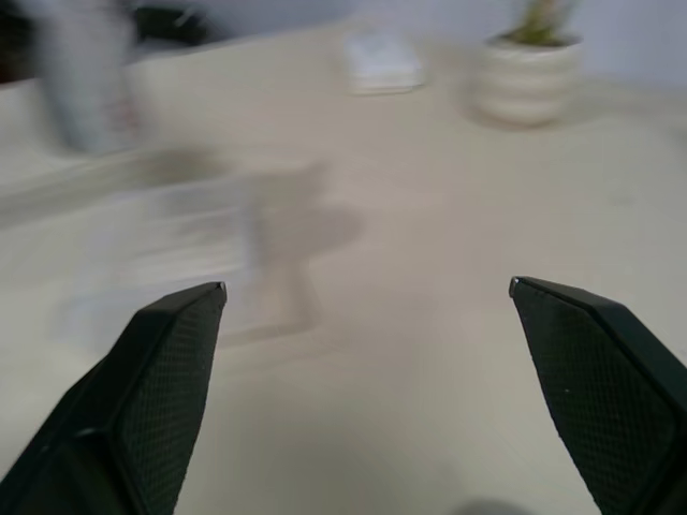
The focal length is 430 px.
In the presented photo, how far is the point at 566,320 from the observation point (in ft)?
0.262

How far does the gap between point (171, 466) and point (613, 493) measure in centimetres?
7.2

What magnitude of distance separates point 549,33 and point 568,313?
0.458 metres

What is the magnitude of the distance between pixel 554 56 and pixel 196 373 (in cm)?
46.4

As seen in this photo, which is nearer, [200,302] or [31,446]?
[31,446]

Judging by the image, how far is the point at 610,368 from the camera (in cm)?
6.8

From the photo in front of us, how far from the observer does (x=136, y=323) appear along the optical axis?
72mm

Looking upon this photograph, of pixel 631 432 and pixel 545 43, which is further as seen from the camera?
pixel 545 43

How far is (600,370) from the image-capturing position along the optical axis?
70 mm

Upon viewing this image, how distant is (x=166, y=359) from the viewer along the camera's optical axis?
68mm

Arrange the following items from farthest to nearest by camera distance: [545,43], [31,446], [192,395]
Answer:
[545,43]
[192,395]
[31,446]

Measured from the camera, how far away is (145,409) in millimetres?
61

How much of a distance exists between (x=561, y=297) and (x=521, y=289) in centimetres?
1.5

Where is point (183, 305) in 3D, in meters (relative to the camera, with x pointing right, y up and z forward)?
(-0.028, -0.010, 0.080)

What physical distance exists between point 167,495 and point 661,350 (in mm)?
82

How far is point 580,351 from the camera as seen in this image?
75mm

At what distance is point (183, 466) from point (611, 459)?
0.072m

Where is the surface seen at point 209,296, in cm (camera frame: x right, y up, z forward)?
(-2.7, -1.0, 9.2)

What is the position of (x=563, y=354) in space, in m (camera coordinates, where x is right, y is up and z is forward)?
(0.044, -0.020, 0.081)

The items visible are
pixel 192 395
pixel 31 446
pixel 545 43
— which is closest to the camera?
pixel 31 446

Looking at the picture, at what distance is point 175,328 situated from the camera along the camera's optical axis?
0.073 m

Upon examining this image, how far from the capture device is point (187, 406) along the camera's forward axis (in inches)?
2.99
